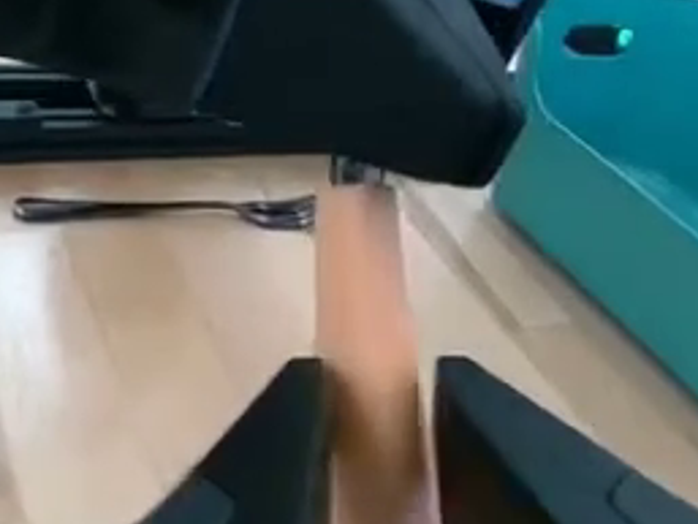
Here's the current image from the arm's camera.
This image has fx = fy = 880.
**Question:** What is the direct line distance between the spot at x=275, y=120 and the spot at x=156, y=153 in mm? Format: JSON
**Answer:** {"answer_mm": 380}

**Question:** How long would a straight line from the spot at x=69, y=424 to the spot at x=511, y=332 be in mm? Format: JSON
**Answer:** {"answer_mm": 214}

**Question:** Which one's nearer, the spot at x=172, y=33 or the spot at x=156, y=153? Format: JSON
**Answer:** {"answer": "spot at x=172, y=33"}

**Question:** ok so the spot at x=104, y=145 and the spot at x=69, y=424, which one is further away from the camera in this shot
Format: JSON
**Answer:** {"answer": "spot at x=104, y=145"}

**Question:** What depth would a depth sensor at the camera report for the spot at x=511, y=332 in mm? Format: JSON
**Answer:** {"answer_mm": 433}

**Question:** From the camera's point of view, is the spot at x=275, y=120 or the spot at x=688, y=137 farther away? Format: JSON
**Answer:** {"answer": "spot at x=688, y=137"}

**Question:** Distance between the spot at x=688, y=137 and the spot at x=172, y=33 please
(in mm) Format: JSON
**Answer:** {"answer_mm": 527}

